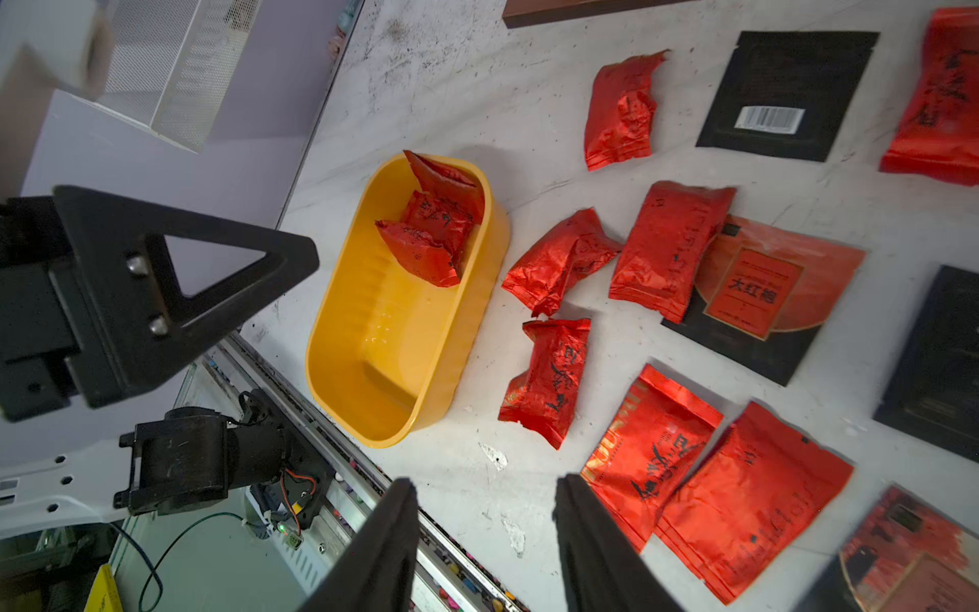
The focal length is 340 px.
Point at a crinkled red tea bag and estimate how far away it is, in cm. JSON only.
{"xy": [576, 247], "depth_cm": 26.6}
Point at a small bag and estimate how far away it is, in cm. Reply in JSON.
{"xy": [661, 430], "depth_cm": 23.2}
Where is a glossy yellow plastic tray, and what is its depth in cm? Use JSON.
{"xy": [395, 328], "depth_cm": 38.7}
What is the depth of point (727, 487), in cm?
21.0
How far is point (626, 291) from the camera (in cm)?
26.5
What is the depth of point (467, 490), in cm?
30.9
